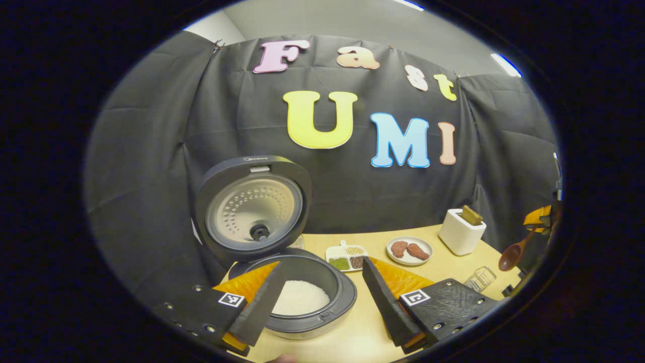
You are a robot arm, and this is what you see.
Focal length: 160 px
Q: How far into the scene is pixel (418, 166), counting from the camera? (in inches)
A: 30.5 in or so.
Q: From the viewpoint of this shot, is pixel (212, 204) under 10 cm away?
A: No
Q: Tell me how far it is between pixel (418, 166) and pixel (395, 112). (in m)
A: It comes to 0.352 m.
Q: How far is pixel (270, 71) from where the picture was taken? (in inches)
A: I'd say 22.9 in.
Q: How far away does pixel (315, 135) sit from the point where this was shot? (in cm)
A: Close to 68.9 cm.
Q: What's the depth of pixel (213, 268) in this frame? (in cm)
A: Depth: 71.9 cm.
